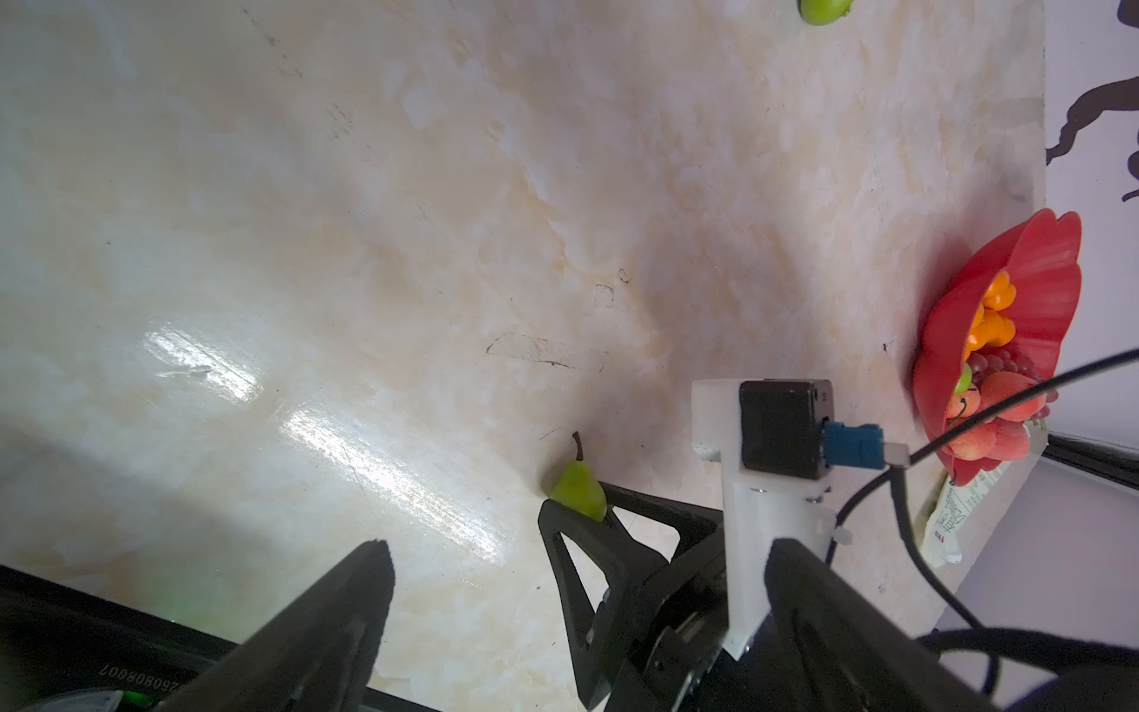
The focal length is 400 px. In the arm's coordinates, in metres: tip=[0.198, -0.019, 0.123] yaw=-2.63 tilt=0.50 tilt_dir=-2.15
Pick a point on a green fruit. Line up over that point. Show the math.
Green fruit: at (579, 493)
Going straight down, the gripper lands at: (466, 394)
Gap right in the image ≈ 0.052 m
Gap up in the image ≈ -0.055 m
Image right, in the arm's axes = (cos(yaw), sin(yaw)) = (cos(-2.63), sin(-2.63)) = (-0.872, -0.490)
Image up, in the arm's axes = (-sin(yaw), cos(yaw)) = (0.490, -0.872)
Move = gap right · image right + gap up · image up = 0.052 · (-0.872, -0.490) + (-0.055) · (0.490, -0.872) = (-0.072, 0.022) m
New position = tip + move = (0.198, -0.019) + (-0.072, 0.022) = (0.126, 0.003) m
Length of the move = √((-0.072)² + 0.022²) = 0.075 m
Lined up before moving (within 0.02 m)? 0.075 ≥ 0.02, so no
